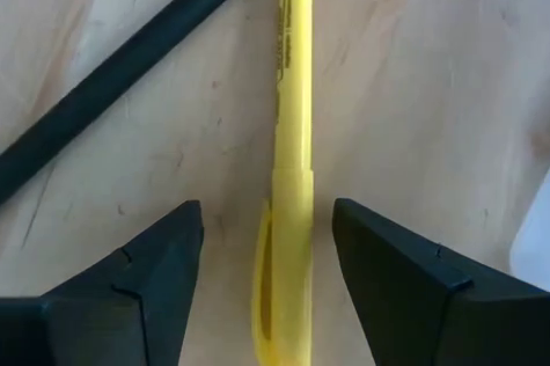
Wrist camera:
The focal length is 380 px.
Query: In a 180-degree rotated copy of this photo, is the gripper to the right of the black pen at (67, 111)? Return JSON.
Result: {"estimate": "no"}
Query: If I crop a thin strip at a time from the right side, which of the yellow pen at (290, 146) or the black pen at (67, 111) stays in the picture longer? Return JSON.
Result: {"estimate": "the black pen"}
